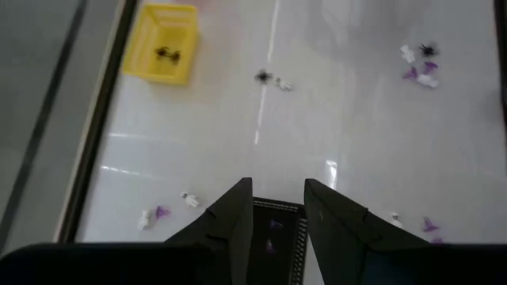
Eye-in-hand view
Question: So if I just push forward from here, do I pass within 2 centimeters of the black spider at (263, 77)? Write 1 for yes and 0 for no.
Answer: 1

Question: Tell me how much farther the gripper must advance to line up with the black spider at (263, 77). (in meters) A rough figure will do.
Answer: It's 0.41 meters.

